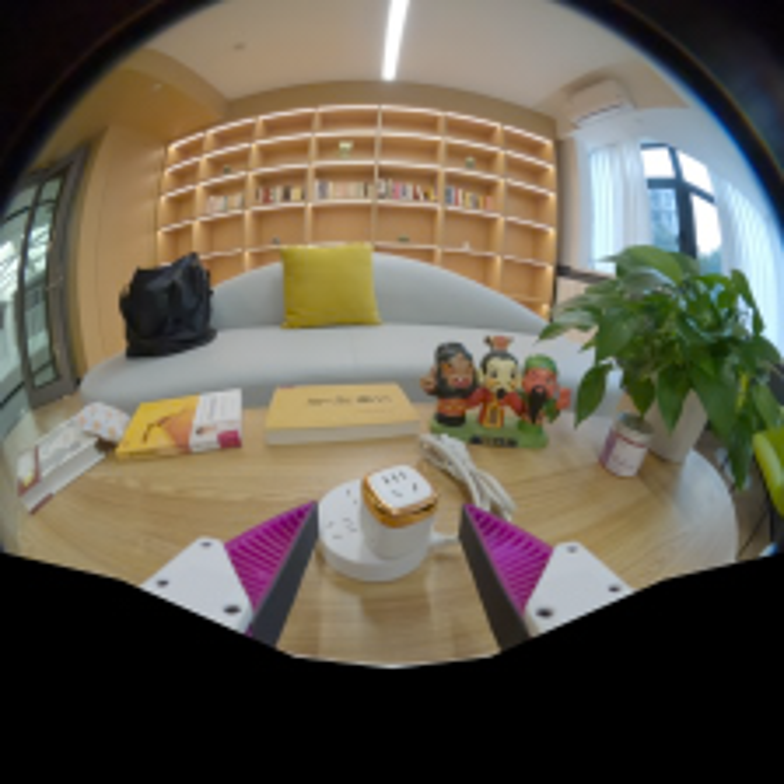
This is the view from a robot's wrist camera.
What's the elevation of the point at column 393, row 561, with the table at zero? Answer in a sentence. Measured up from the table, the point at column 393, row 561 is at 2.7 cm.
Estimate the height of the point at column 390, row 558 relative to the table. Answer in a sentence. Measured up from the table, the point at column 390, row 558 is at 2.9 cm.
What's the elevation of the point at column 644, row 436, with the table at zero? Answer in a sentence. Measured up from the table, the point at column 644, row 436 is at 6.7 cm.
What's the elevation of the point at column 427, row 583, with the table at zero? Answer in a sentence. The point at column 427, row 583 is 0.0 cm above the table.
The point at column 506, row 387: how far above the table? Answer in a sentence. The point at column 506, row 387 is 7.9 cm above the table.
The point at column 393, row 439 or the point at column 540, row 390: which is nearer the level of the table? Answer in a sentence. Of the point at column 393, row 439 and the point at column 540, row 390, the point at column 393, row 439 is lower.
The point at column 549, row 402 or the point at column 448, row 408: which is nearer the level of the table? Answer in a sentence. Of the point at column 549, row 402 and the point at column 448, row 408, the point at column 448, row 408 is lower.
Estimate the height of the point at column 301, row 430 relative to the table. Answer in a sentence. Relative to the table, the height of the point at column 301, row 430 is 1.9 cm.
